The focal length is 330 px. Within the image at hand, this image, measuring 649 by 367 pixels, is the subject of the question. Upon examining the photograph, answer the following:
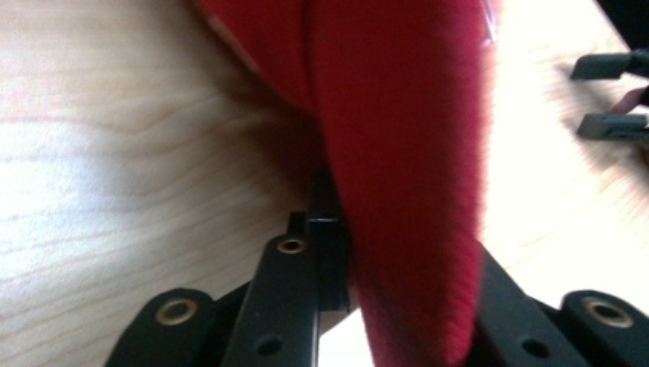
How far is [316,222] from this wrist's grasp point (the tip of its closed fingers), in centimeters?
3.2

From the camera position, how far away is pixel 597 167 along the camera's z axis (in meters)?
0.28

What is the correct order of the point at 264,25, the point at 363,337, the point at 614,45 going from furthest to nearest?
the point at 614,45 → the point at 363,337 → the point at 264,25

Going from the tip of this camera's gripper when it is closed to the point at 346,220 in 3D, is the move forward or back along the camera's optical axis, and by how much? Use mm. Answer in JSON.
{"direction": "back", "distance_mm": 29}

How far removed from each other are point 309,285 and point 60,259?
3.41 inches

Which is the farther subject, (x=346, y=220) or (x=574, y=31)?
(x=574, y=31)

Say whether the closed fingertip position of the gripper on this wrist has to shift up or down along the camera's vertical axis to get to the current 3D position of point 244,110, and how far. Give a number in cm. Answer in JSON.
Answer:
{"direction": "up", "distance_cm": 4.0}

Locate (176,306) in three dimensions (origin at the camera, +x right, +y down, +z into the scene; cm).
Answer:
(-2.7, 2.3, 6.1)

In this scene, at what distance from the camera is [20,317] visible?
0.09 m

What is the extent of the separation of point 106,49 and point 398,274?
13.8 cm

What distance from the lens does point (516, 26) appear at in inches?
12.27

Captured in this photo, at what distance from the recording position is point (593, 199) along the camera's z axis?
257 millimetres

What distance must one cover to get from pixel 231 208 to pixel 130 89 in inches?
2.39

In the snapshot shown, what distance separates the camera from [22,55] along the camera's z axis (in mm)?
115

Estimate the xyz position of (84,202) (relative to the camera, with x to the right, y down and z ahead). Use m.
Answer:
(-0.079, 0.006, 0.109)

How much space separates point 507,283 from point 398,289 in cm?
2.1

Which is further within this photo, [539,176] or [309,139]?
[539,176]

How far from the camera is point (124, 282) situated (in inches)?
4.18

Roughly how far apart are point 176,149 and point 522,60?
298 millimetres

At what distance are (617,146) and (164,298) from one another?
1.321 feet

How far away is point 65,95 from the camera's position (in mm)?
117

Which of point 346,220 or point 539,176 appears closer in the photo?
point 346,220

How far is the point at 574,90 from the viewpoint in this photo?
1.039 feet

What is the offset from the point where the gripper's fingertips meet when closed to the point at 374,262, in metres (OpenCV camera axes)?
(0.002, 0.010, -0.039)

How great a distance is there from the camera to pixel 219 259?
12.2 centimetres

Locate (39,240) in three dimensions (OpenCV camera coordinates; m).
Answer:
(-0.087, 0.017, 0.100)

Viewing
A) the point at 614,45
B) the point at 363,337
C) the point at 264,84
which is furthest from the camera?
the point at 614,45
